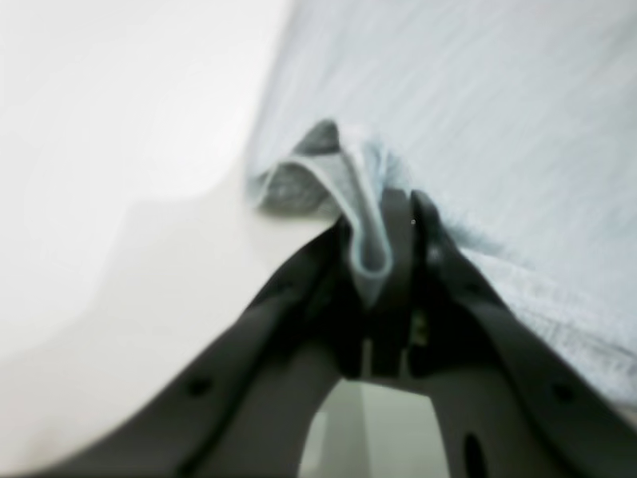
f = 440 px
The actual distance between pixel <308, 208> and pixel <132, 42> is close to 2.9in.
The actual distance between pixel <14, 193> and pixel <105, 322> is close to 1.7in.
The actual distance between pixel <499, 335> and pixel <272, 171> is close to 4.3in.
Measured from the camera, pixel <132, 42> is 5.7in away.
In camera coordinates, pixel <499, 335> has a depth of 2.7in.
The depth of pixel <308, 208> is 6.4in.
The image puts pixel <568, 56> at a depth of 7.7in.
